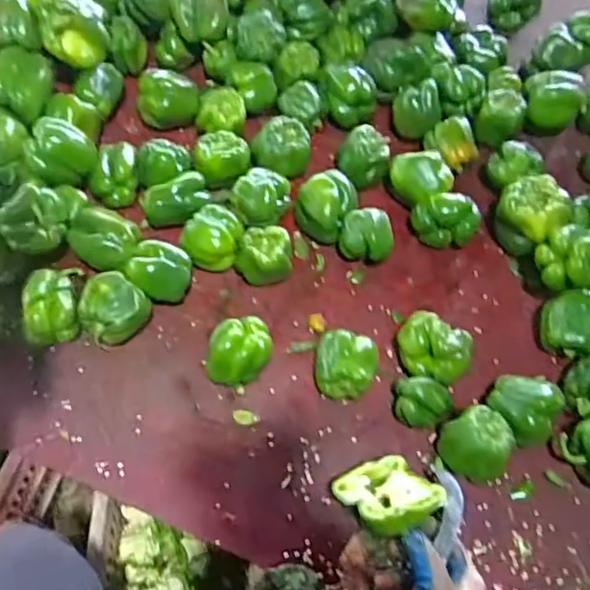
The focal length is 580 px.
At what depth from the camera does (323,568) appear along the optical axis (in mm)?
599

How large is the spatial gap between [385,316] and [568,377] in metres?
0.219

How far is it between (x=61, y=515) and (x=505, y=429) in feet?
2.102

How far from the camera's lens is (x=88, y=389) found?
26.07 inches

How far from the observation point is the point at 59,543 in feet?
1.610

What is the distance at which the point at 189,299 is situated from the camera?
738 mm

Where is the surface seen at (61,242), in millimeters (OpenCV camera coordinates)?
(-284, -63, 689)

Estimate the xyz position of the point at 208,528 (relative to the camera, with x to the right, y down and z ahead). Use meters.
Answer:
(-0.093, 0.249, 0.609)

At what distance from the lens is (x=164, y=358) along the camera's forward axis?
2.258 feet

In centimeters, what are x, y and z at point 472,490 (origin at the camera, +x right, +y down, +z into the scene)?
(19.6, 21.8, 65.6)

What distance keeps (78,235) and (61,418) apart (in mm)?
219

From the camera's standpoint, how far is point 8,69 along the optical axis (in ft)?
2.434

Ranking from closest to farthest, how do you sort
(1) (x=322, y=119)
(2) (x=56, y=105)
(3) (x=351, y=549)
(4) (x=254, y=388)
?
(3) (x=351, y=549) < (4) (x=254, y=388) < (2) (x=56, y=105) < (1) (x=322, y=119)

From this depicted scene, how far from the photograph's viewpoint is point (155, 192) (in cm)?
73.5

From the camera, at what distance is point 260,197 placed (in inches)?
28.88

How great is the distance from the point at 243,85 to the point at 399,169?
10.15 inches

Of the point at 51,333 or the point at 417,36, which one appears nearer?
the point at 51,333

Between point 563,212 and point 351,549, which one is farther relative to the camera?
point 563,212

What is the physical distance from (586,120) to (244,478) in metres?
0.726

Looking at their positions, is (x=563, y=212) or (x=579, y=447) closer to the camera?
(x=579, y=447)

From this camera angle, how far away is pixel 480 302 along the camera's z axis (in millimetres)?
765

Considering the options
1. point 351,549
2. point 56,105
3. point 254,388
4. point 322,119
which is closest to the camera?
point 351,549

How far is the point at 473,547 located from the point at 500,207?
416 mm
